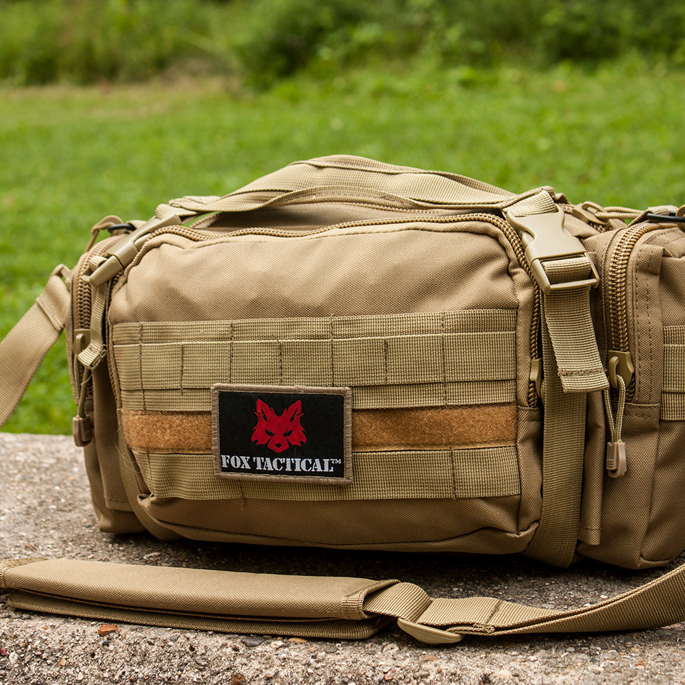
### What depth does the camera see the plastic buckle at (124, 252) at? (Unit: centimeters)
That's 66.7 cm.

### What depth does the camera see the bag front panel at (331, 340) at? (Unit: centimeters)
That's 60.5 cm.

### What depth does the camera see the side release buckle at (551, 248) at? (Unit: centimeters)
That's 58.7 cm.

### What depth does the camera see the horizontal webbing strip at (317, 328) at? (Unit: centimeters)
That's 60.7 cm.

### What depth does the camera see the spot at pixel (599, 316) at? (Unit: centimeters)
That's 60.0 cm.

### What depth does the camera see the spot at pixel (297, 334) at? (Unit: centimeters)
That's 61.0 cm.

